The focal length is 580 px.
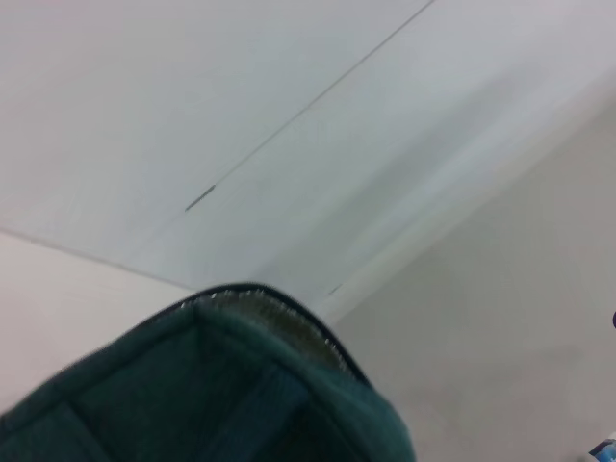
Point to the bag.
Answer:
[220, 384]

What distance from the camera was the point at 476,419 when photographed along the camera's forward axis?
1674mm

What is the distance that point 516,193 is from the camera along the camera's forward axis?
5.677 ft

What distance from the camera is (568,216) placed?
170.0cm

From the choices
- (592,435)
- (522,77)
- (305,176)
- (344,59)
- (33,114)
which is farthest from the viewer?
(592,435)

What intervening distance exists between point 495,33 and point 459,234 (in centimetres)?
99.6

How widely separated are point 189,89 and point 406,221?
87.6 cm

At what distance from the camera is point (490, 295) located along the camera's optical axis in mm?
1707

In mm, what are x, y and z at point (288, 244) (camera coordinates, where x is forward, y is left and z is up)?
(958, 23, -18)

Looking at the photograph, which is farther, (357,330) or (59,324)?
(357,330)

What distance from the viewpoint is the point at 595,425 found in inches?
63.91

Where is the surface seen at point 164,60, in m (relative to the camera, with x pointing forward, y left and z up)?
(0.465, 0.109, 0.137)

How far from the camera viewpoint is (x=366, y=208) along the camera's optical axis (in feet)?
3.456

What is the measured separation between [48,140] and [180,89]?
0.375 feet

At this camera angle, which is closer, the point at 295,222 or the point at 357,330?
the point at 295,222

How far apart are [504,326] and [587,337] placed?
8.68 inches

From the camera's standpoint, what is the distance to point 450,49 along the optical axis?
0.759 meters

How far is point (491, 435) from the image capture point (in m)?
1.663
